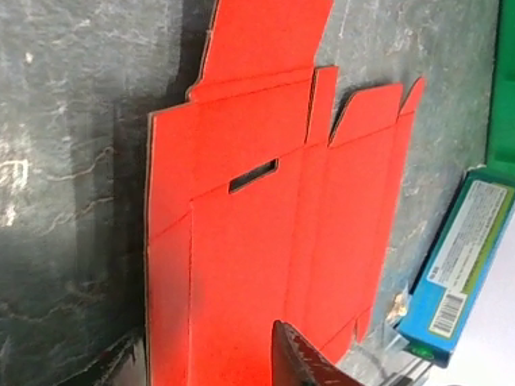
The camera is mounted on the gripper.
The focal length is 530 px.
Operator: What width must the gripper clear to close on the box near (450,282)?
A. 4.6 cm B. 3.1 cm
Robot: A
Operator: What's the z-distance of the box near (450,282) from the camera?
A. 5.9 cm B. 11.7 cm C. 23.0 cm D. 45.5 cm
Robot: D
